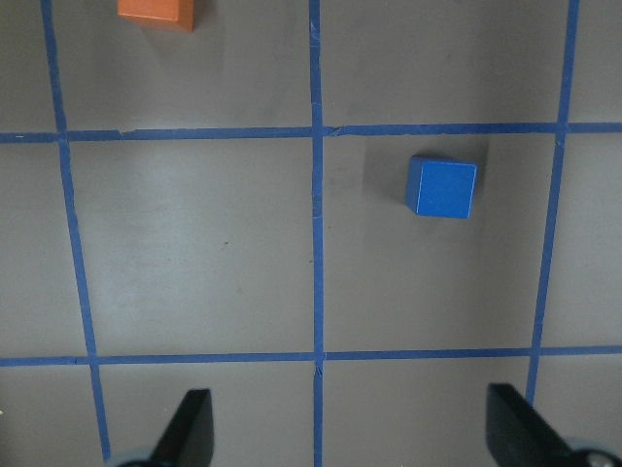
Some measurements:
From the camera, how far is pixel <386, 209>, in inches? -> about 18.0 inches
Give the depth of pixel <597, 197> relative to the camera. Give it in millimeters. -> about 456 millimeters
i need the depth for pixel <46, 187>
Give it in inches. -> about 17.6 inches
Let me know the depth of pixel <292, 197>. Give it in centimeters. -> about 45.3 centimeters
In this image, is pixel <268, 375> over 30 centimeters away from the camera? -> yes
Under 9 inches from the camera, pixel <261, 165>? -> no
